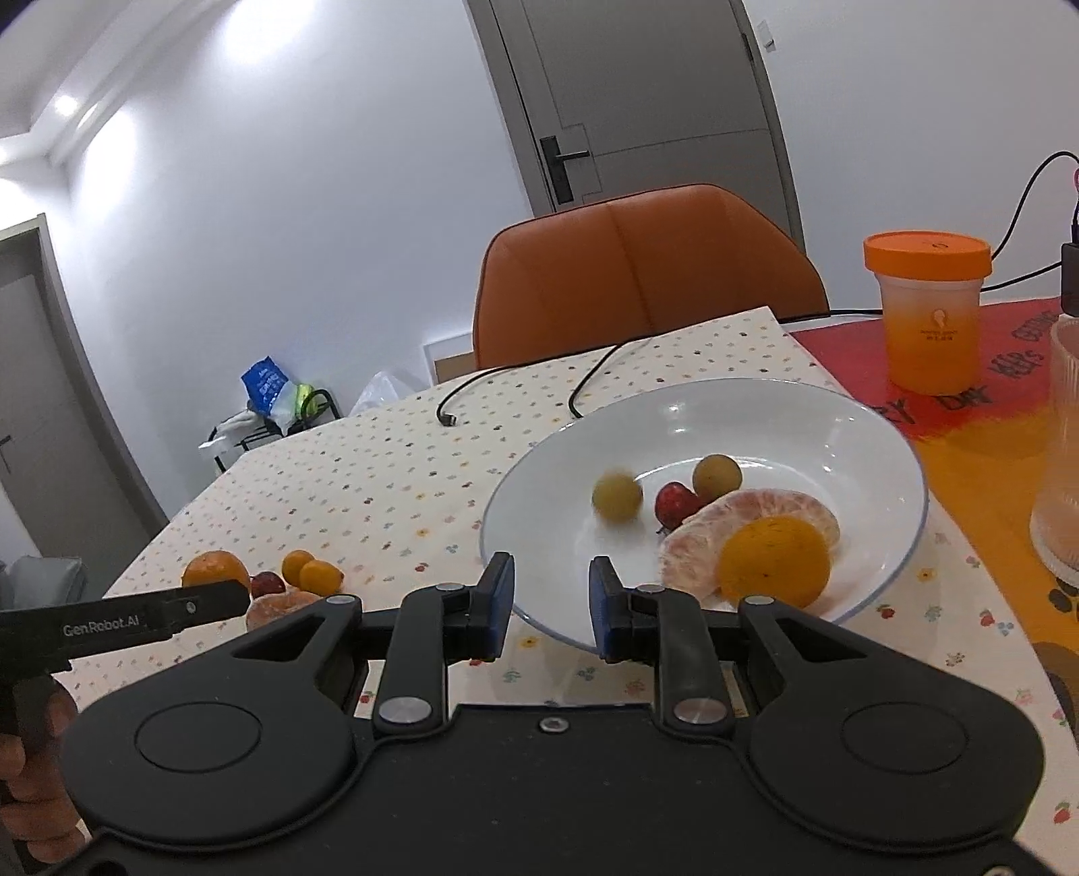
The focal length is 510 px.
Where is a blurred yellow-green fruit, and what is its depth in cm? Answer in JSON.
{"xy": [618, 497], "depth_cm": 24.9}
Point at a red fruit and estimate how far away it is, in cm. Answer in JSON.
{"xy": [675, 504], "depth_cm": 23.1}
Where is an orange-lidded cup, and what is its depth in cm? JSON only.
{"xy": [929, 317], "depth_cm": 25.9}
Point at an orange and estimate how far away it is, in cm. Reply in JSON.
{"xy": [774, 561], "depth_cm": 15.9}
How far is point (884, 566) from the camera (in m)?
0.147
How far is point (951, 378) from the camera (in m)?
0.272
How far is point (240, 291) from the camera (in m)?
1.723
